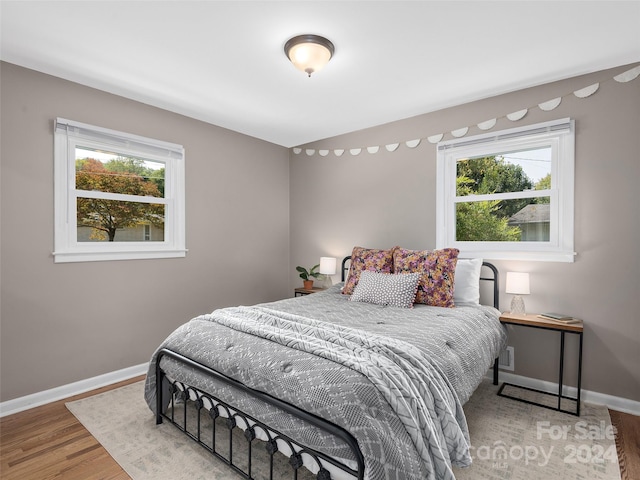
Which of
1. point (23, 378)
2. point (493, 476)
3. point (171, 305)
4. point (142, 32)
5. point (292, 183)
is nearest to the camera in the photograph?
point (493, 476)

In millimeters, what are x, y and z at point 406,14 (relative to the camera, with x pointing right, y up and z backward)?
(497, 1297, -2025)

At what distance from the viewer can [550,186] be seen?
9.58 feet

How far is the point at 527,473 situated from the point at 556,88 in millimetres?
2763

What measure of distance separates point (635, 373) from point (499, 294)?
1019mm

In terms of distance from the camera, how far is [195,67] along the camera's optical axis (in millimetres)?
2627

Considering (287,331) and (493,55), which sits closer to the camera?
(287,331)

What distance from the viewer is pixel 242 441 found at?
2143 millimetres

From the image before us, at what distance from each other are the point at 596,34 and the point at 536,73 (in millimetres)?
521

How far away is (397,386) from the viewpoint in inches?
56.9

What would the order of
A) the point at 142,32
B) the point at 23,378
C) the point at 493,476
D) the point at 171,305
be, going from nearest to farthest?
1. the point at 493,476
2. the point at 142,32
3. the point at 23,378
4. the point at 171,305

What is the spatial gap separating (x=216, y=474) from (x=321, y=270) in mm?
2483

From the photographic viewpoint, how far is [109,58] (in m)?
2.50

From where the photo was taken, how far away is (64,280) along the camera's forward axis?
2.80 meters

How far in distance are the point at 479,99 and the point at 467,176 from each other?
691mm

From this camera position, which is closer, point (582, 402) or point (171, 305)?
point (582, 402)

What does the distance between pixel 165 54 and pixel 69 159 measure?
120cm

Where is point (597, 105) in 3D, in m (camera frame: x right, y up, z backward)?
(2.11, 1.02, -2.68)

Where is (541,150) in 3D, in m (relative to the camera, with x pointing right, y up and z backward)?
(1.87, 0.76, -2.98)

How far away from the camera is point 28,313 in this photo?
8.61 feet

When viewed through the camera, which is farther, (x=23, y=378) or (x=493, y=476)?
(x=23, y=378)

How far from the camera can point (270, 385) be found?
1.63 m

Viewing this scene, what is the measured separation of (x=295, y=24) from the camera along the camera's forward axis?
2109 millimetres
